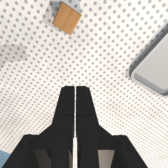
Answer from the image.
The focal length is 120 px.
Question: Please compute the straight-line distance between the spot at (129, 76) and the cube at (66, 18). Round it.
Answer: 6in

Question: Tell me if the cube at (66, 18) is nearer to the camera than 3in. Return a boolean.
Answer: False

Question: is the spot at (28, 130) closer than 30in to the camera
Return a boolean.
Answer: True

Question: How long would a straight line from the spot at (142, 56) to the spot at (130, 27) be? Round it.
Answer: 2in

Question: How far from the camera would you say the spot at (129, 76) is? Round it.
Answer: 9in

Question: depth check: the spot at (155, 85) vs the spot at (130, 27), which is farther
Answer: The spot at (155, 85)

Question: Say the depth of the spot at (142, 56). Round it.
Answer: 9in

